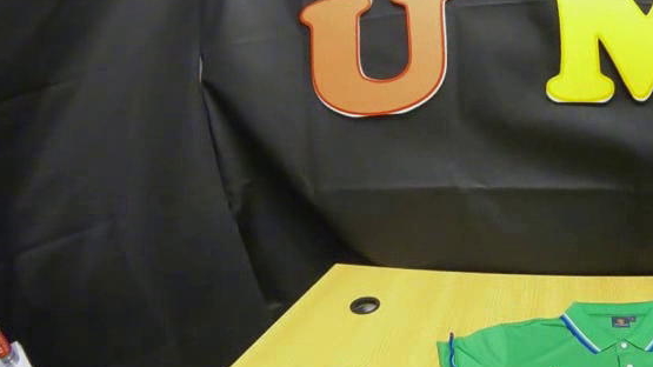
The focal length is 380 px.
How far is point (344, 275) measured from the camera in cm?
72.1

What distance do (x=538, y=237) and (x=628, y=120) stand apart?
0.28 m

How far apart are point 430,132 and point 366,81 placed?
16.1 cm

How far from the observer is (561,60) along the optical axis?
0.48 meters

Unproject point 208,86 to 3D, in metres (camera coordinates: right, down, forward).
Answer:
(-0.274, -0.241, 0.786)

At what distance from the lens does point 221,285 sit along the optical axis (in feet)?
2.65

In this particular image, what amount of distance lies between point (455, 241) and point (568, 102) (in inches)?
13.41

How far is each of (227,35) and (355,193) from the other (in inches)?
19.00

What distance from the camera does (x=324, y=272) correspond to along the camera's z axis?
2.696ft

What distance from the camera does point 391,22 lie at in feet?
2.06

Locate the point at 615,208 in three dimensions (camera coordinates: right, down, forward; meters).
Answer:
(0.454, 0.035, 0.468)

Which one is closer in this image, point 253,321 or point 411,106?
point 411,106

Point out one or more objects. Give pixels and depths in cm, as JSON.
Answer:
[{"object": "wooden table", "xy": [417, 293], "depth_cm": 60.2}, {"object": "green polo shirt", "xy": [522, 365], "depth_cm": 36.8}]

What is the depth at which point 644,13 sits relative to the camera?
0.38 meters

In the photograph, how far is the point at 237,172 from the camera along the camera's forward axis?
81.9 centimetres

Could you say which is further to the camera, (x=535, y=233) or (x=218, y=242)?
(x=218, y=242)

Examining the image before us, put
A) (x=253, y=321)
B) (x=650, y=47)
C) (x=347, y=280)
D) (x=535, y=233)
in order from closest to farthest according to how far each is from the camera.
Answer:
(x=650, y=47)
(x=535, y=233)
(x=347, y=280)
(x=253, y=321)

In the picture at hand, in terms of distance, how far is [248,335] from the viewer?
0.84 m
